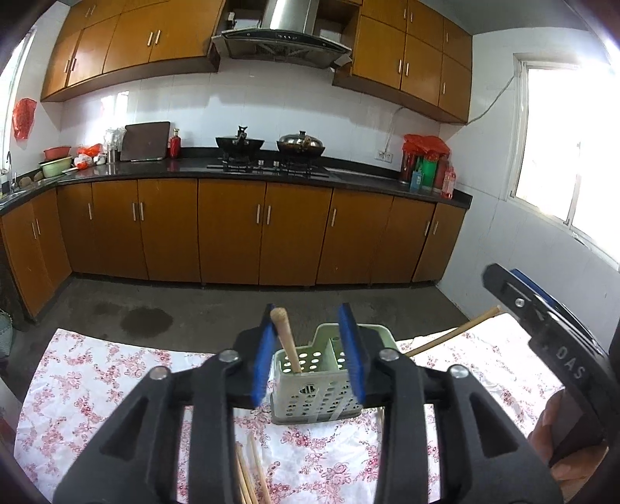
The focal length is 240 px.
- pixel column 465, row 402 depth: 0.05 metres.
- the green holder at column 316, row 392 camera depth: 0.20 metres.
- pixel column 367, row 112 range from camera: 1.54 metres.
- pixel column 358, row 189 depth estimate: 1.26 metres.
- further back: pixel column 190, row 324 or pixel column 254, row 98: Pixel column 254, row 98.
- estimated depth of pixel column 467, row 341: 0.42 metres.
- depth to pixel column 240, row 346: 0.09 metres.
